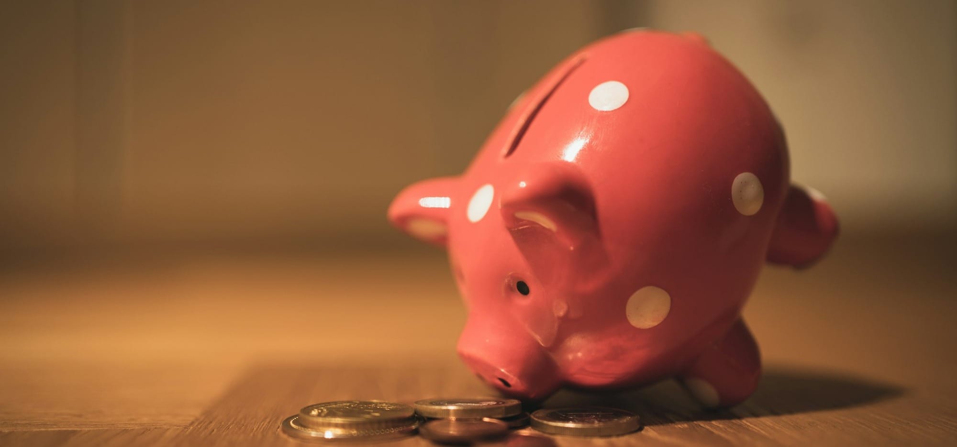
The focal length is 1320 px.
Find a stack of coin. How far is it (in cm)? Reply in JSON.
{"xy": [451, 420], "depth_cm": 25.4}
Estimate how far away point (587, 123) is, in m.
0.262
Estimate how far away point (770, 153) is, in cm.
26.7
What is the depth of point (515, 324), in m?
0.267
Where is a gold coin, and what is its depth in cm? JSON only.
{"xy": [345, 433], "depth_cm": 24.6}
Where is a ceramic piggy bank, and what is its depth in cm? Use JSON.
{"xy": [622, 225], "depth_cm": 25.4}
